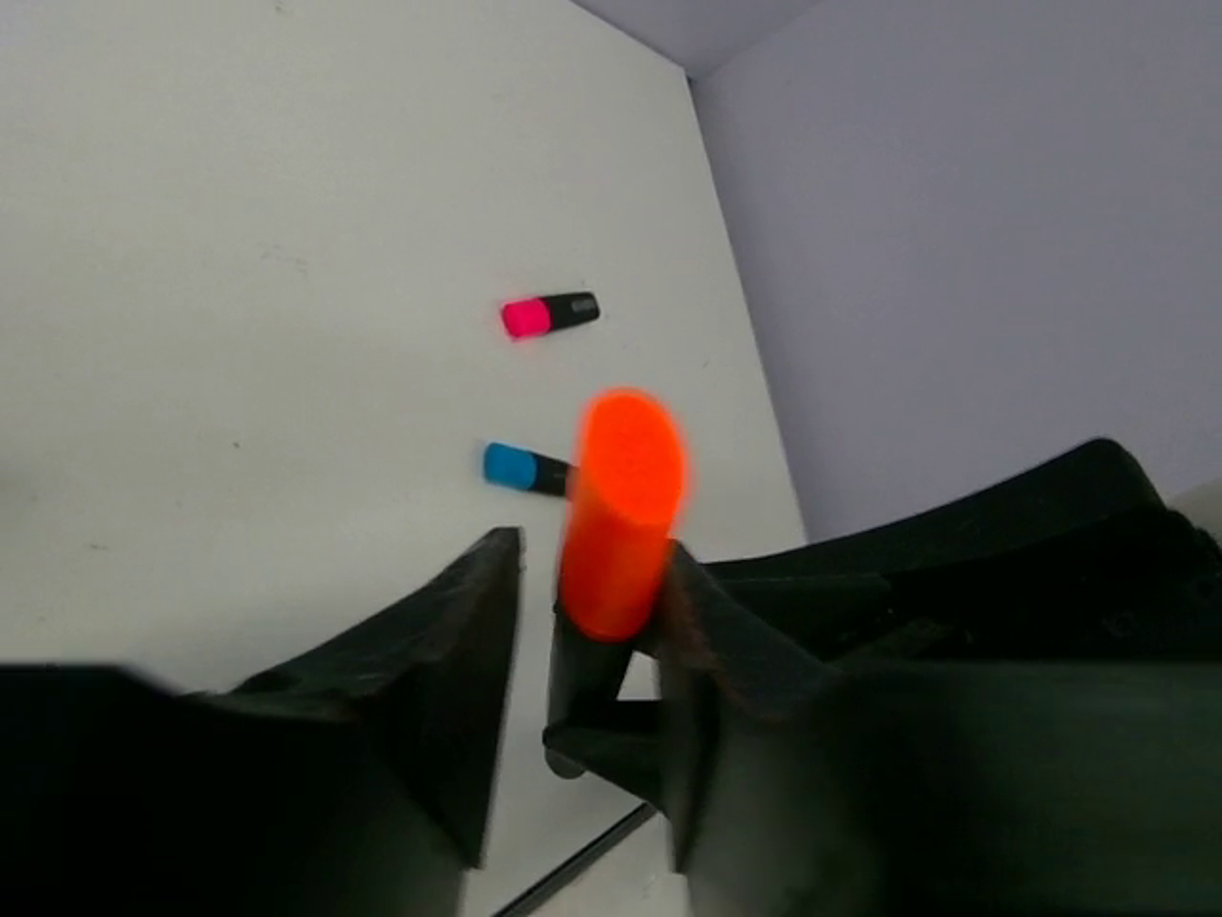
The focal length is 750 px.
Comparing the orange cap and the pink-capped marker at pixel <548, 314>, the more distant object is the pink-capped marker.
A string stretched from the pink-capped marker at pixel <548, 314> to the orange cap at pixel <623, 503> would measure 46.7 cm.
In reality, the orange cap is 1.6 cm wide.
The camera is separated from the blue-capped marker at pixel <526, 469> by 49.7 cm.
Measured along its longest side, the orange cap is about 3.8 cm.
